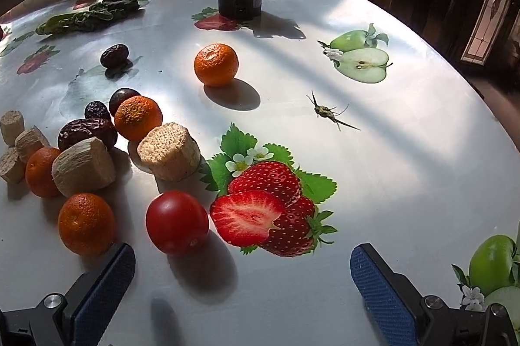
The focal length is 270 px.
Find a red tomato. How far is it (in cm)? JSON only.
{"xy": [177, 224], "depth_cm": 11.1}
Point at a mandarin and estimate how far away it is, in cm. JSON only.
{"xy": [216, 64], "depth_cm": 18.4}
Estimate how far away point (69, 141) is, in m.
0.14
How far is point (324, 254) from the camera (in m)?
0.13
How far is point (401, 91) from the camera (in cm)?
19.5
